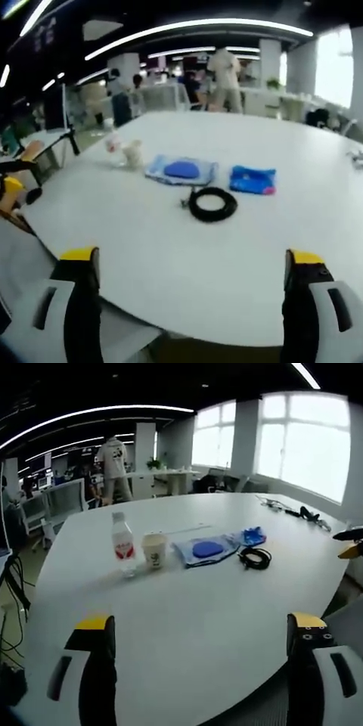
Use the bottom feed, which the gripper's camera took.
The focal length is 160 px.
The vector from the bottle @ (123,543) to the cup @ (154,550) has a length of 86 mm.
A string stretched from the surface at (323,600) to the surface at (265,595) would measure 198 mm.
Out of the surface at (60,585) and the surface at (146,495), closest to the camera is the surface at (60,585).
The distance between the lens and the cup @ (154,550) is 407 mm.
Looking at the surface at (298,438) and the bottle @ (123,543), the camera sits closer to the bottle @ (123,543).
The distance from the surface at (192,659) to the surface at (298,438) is 2888 mm.
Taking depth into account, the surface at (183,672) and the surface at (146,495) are 3280 mm apart.
